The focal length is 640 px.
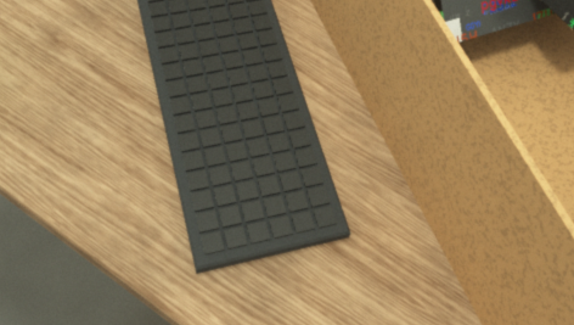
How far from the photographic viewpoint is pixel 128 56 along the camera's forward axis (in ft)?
2.014

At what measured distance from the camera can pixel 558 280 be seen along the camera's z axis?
401mm

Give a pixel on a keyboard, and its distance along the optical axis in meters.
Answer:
(225, 82), 0.588 meters

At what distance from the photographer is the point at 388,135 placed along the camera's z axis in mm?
580

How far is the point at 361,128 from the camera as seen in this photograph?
0.596 metres

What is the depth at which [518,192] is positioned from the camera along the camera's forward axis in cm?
41.2

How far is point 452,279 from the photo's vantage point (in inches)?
21.08

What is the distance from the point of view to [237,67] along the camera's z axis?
1.964ft
